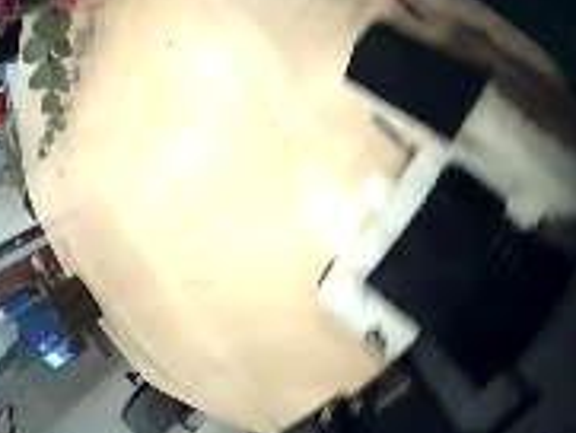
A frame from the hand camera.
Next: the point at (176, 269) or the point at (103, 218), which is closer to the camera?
point at (176, 269)
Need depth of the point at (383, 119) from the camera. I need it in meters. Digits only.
0.06
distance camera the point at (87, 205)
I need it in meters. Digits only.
0.19
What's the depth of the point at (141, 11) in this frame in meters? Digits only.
0.08
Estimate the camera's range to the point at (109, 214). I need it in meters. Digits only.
0.17
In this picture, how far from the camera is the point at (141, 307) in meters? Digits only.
0.23
